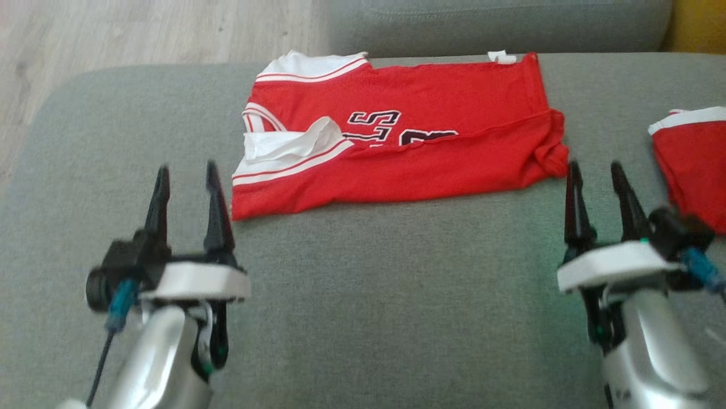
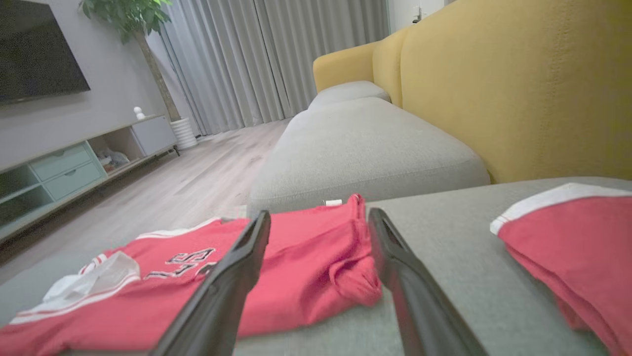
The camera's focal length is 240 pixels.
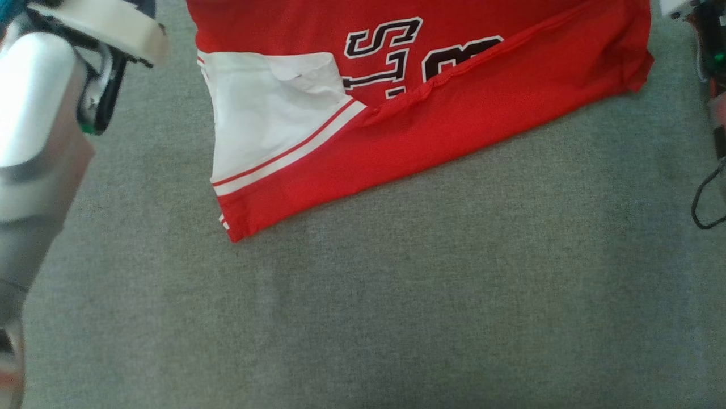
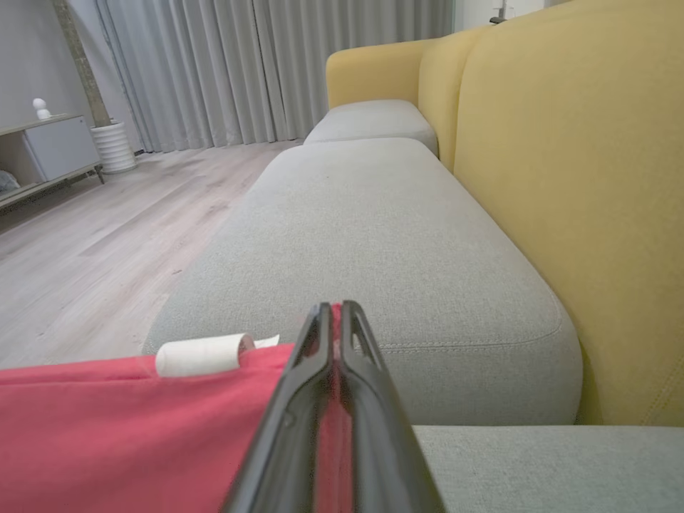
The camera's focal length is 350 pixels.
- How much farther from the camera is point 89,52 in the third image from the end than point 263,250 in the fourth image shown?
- 5.5 feet
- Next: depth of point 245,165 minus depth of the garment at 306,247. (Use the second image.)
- 5.6 feet
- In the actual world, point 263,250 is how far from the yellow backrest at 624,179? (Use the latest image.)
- 1.5 feet
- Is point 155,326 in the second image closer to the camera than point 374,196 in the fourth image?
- Yes
